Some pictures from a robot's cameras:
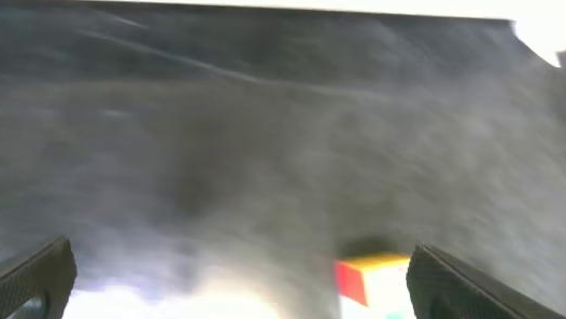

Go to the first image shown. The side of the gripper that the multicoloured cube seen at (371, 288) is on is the right.
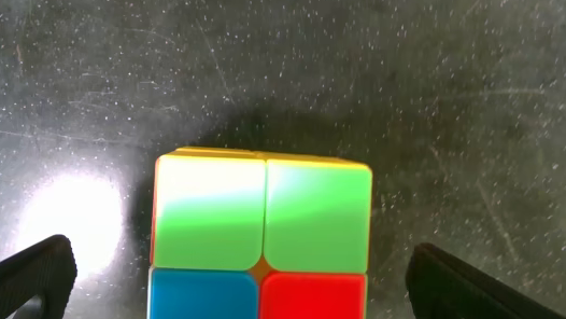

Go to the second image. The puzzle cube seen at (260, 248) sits 0.02 m from the gripper's fingertips.
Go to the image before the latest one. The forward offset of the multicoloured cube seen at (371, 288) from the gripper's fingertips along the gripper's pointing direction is 0.09 m.
